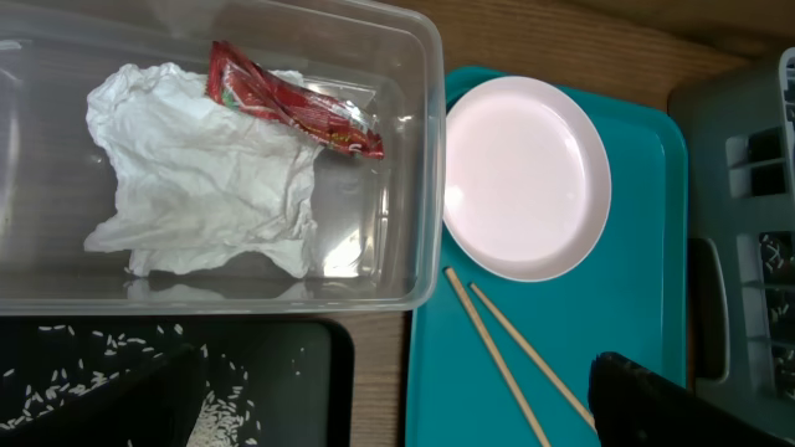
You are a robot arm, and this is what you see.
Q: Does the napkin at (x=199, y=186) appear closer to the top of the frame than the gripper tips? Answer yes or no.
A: yes
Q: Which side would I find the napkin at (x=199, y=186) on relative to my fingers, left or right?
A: left
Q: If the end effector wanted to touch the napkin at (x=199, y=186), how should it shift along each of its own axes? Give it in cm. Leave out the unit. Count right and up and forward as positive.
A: -13.5, -2.5, 18.6
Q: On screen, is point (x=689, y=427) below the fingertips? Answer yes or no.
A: yes
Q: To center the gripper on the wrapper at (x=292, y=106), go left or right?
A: left
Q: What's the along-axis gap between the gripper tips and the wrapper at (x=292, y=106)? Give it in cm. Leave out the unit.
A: 23.1
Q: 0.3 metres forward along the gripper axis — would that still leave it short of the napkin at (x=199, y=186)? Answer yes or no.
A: no
